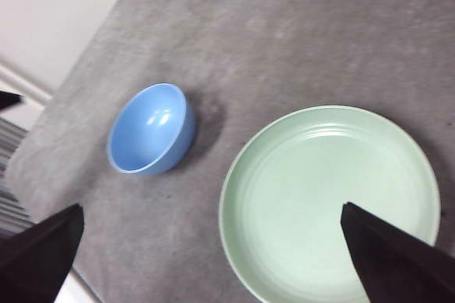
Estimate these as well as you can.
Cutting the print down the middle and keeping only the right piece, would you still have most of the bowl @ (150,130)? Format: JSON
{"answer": "no"}
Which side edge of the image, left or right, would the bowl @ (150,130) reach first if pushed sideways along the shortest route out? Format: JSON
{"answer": "left"}
